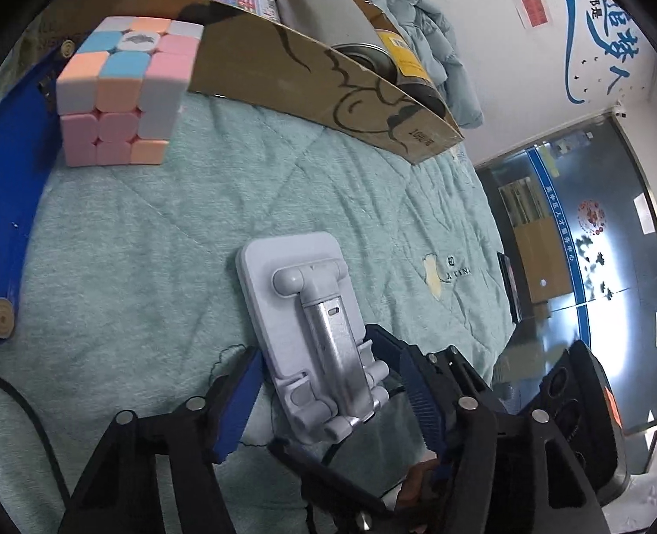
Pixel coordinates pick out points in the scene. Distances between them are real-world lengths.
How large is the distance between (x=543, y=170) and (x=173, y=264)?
2746 mm

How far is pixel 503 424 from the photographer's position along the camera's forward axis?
2.46 inches

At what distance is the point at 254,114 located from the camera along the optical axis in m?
0.16

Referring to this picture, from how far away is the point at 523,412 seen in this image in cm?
10.4

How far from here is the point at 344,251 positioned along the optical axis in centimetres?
17.7

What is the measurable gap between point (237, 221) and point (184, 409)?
9.4cm

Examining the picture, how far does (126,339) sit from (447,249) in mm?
309

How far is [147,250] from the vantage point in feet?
0.32

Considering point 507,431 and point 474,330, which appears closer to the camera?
point 507,431

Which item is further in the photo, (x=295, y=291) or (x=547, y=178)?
(x=547, y=178)

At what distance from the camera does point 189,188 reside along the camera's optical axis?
0.385ft

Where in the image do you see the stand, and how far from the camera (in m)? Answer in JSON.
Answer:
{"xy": [309, 327], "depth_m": 0.120}

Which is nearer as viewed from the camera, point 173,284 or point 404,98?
point 173,284

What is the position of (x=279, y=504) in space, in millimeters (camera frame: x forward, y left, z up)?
(94, 26, -120)

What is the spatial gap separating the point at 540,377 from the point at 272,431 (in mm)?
2752

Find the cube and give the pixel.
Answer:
(121,93)

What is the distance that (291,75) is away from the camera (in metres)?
0.14

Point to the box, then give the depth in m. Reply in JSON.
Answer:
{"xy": [315, 85], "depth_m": 0.158}

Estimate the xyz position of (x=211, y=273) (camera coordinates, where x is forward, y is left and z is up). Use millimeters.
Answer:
(115, 54, -2)

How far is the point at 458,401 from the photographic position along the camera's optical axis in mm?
74
